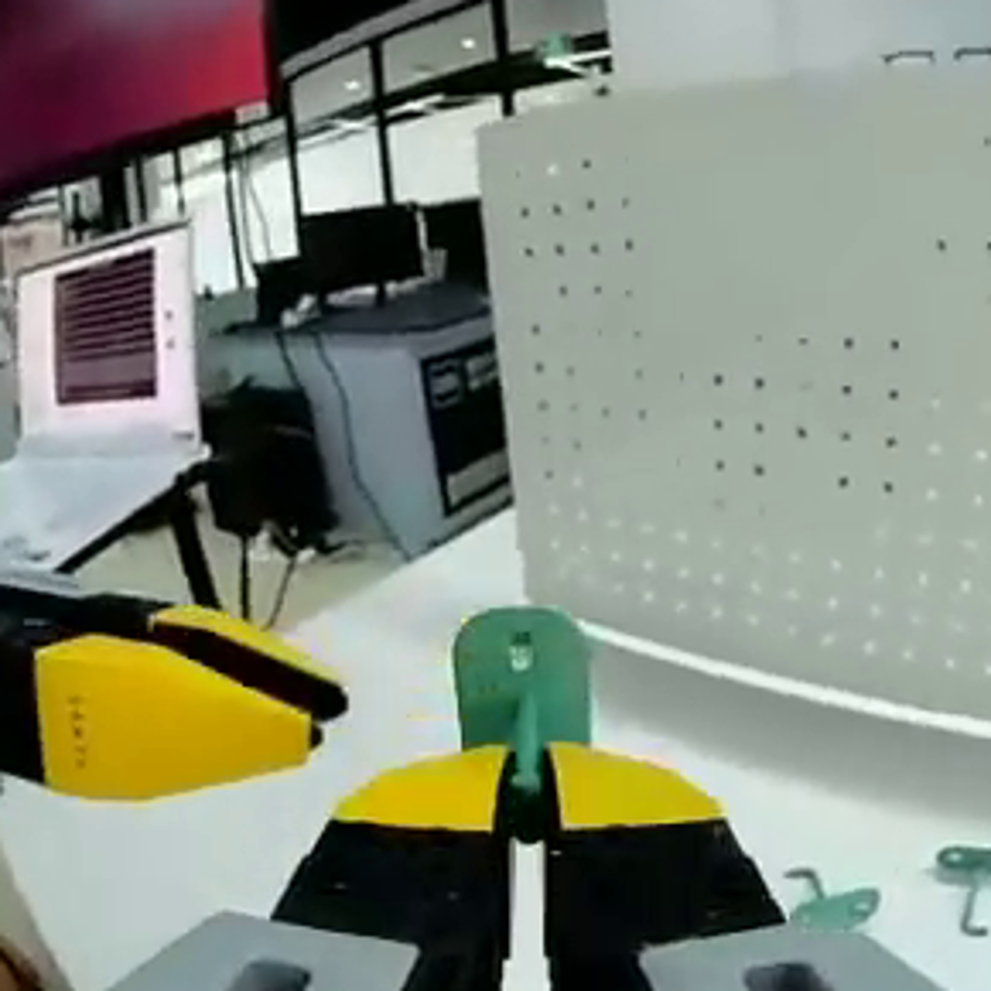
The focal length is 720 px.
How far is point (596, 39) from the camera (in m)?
3.341
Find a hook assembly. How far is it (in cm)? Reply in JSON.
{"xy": [521, 681], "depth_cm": 12.9}
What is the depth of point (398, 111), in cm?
430.8
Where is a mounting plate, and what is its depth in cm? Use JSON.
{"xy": [961, 387], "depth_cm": 31.6}
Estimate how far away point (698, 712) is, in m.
0.423
